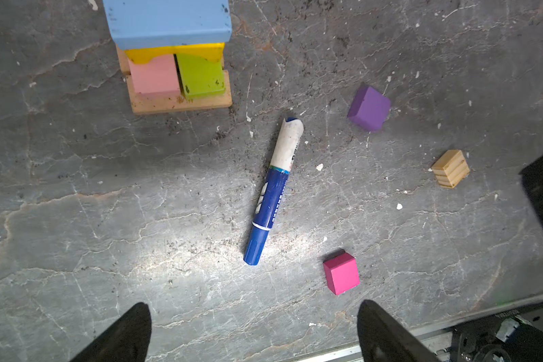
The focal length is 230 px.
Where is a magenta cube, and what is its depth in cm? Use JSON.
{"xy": [341, 272], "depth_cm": 23.5}
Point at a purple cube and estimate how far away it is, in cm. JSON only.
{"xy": [368, 108], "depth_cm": 21.8}
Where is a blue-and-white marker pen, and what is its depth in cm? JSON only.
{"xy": [273, 191], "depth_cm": 20.1}
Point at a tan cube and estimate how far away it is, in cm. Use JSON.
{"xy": [451, 168], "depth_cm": 25.7}
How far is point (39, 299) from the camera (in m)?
0.183
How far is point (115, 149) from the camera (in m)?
0.182
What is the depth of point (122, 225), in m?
0.191
